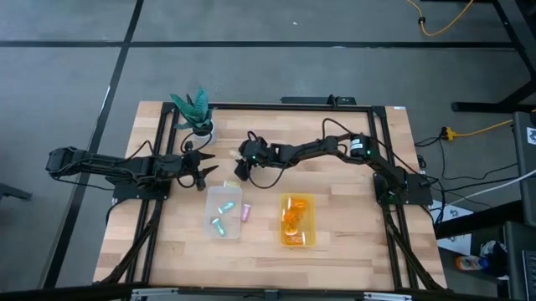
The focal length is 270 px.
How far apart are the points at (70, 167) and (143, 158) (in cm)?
20.1
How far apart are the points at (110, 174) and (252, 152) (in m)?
0.470
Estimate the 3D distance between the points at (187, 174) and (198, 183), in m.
0.053
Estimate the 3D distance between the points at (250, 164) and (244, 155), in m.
0.077
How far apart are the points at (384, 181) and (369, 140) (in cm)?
22.6
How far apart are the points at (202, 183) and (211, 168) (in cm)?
7.9
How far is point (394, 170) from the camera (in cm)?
89.2
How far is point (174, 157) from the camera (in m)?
0.838
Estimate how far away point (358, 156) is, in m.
0.761
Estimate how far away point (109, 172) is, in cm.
86.9
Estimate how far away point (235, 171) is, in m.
0.987
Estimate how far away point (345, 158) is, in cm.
76.8
